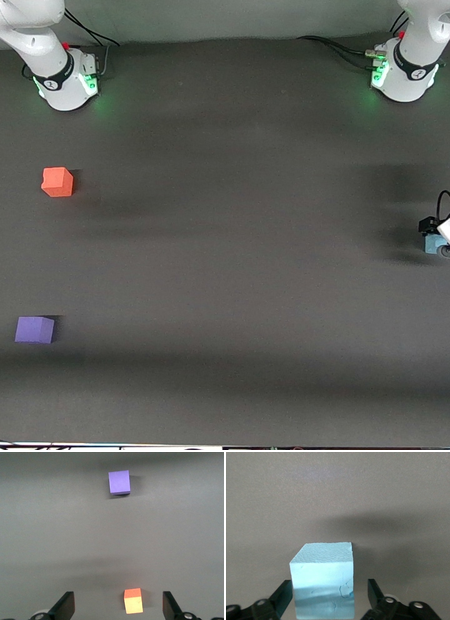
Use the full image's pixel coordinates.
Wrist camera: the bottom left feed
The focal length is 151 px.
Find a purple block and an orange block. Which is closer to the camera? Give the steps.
Purple block: pixel (119, 481), depth ≈ 44.7 cm
Orange block: pixel (133, 600), depth ≈ 53.2 cm
Depths: 44.7 < 53.2
Answer: purple block
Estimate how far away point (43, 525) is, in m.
0.542
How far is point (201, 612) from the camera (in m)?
0.587
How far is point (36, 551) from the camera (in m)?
0.563
